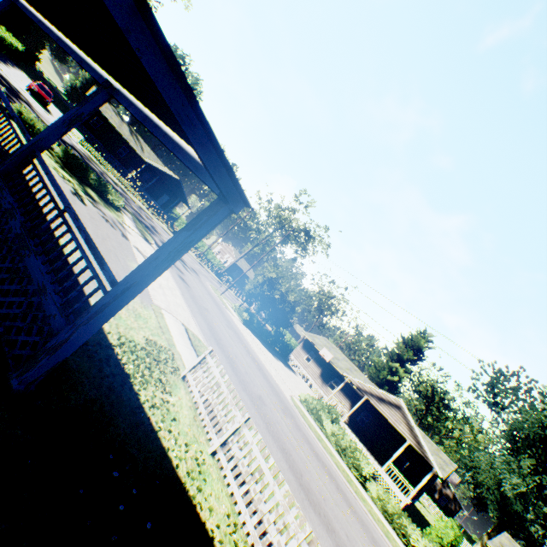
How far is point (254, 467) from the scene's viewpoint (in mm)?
6180

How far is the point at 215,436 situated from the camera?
22.8ft

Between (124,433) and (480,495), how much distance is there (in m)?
81.7

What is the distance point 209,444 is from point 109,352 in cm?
339

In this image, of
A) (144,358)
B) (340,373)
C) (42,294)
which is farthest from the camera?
(340,373)

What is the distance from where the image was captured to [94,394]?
16.8ft

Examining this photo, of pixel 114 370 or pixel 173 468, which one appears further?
pixel 114 370

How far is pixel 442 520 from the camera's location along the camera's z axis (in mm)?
21594

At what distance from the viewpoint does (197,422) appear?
7.36 meters

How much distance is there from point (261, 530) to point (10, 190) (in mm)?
8885

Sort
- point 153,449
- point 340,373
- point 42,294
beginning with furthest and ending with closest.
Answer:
point 340,373
point 153,449
point 42,294

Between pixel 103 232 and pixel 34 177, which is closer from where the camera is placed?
pixel 34 177

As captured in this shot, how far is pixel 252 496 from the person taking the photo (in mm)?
5867

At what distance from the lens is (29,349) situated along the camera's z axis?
4.25 m

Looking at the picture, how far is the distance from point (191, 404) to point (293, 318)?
27659 mm

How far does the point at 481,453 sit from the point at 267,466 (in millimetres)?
83629

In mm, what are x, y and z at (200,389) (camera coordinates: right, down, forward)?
(-2144, 3397, 8023)

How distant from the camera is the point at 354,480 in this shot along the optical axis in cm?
1697

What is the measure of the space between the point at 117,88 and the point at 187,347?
8.35 m

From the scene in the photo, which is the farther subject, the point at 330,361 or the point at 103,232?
the point at 330,361

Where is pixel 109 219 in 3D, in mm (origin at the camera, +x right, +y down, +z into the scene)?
(-9697, -3215, 16203)

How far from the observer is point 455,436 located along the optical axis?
251 ft

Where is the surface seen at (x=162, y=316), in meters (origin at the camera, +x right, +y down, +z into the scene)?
(-4.43, 1.73, 10.95)
